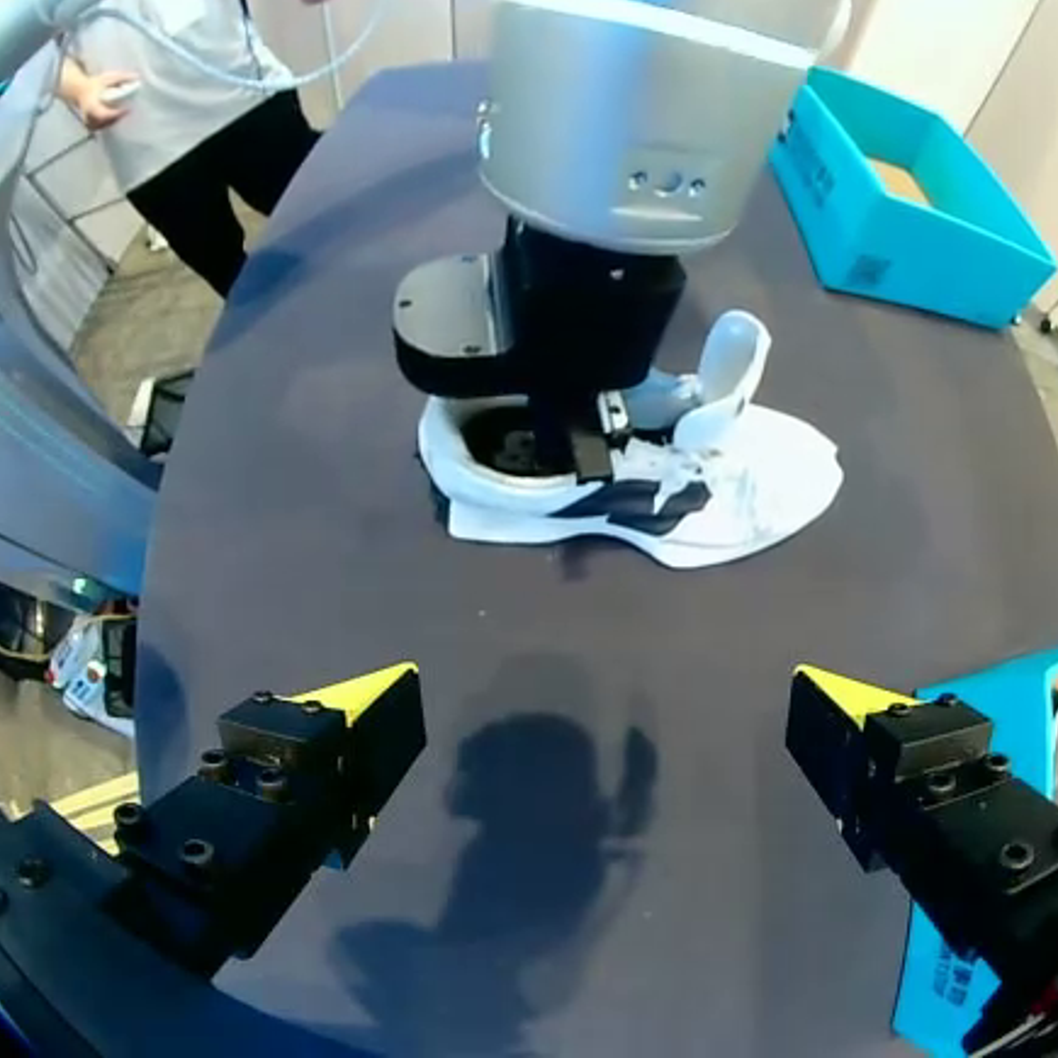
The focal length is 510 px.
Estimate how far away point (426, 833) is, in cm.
27.0
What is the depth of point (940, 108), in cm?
118.1
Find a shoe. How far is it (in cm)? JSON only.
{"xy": [716, 492], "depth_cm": 32.8}
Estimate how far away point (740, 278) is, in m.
0.48
